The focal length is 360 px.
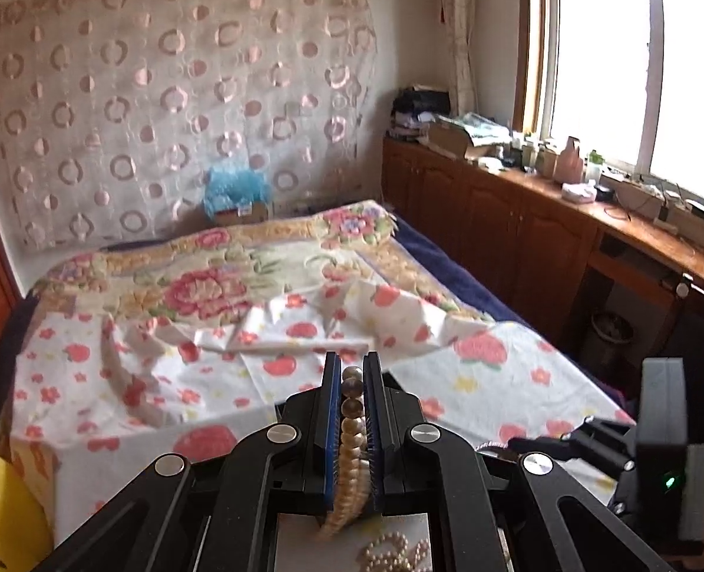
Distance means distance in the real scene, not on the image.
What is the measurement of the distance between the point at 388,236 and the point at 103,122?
62.47 inches

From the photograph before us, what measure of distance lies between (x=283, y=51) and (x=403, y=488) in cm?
212.8

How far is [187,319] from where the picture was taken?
0.941 m

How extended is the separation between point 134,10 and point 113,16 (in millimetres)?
116

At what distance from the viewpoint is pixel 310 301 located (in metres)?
1.039

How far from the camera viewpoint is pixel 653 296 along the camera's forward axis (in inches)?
37.60

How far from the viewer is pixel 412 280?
1.157 m

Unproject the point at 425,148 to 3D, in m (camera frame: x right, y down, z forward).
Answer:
(0.422, -0.788, 1.954)

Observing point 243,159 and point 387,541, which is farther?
point 243,159

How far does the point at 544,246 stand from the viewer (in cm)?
137.3

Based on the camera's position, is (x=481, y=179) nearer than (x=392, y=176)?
Yes

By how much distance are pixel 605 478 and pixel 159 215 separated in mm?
2165

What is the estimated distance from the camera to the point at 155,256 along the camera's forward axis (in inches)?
47.54

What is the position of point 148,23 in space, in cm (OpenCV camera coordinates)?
(-104.7, -133.1, 126.7)

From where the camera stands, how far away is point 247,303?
1022mm

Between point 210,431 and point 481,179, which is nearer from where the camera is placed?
point 210,431

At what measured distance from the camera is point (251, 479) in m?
0.064

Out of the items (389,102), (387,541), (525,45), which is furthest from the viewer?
(389,102)

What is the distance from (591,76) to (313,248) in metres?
1.677

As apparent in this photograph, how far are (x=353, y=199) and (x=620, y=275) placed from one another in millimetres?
1697

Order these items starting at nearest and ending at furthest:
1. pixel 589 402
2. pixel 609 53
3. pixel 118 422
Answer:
1. pixel 589 402
2. pixel 118 422
3. pixel 609 53

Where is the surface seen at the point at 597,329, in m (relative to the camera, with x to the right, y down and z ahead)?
(1.139, 0.210, 1.396)

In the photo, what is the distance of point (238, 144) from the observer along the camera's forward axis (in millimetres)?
1885
